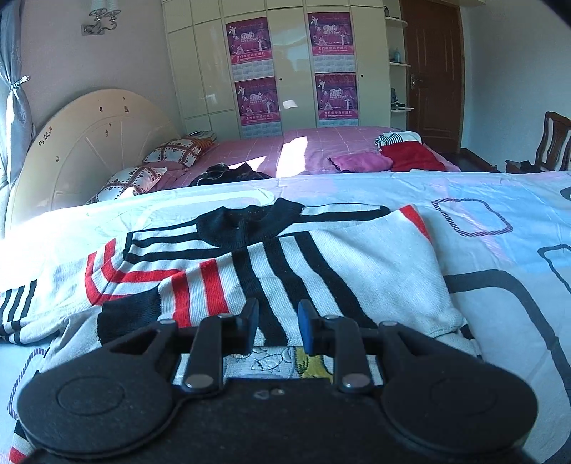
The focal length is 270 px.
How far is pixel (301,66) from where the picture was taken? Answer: 2.03 metres.
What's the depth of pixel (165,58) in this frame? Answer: 1.90 metres.
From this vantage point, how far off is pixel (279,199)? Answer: 0.40 metres.
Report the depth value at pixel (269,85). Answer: 2.16 metres.
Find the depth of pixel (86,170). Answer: 1.15 metres.
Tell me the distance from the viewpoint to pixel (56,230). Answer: 0.48 metres.
